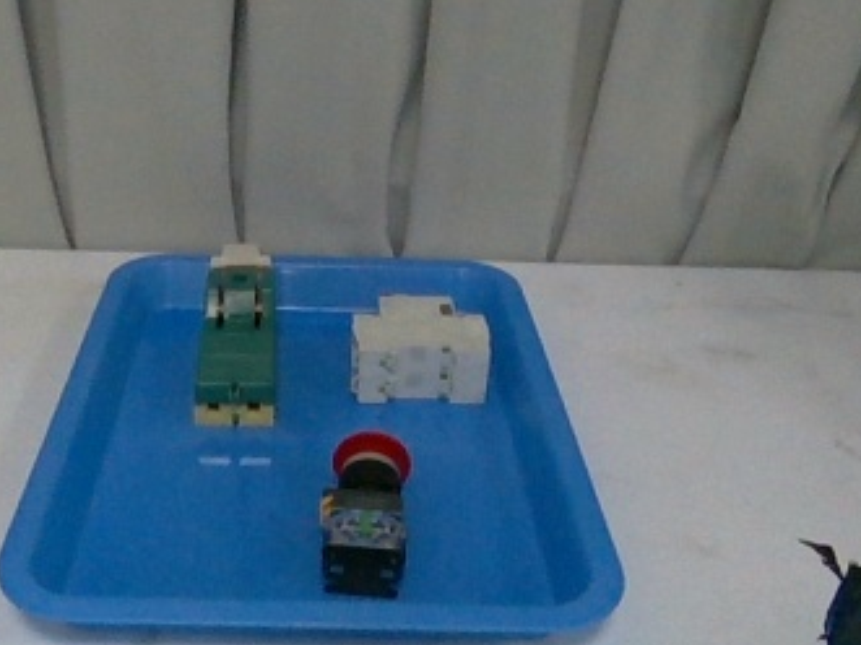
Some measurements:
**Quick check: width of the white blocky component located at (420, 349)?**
7.6 centimeters.

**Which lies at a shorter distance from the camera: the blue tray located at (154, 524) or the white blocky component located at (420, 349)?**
The blue tray.

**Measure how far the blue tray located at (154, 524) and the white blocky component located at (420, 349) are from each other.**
17.8 centimeters.

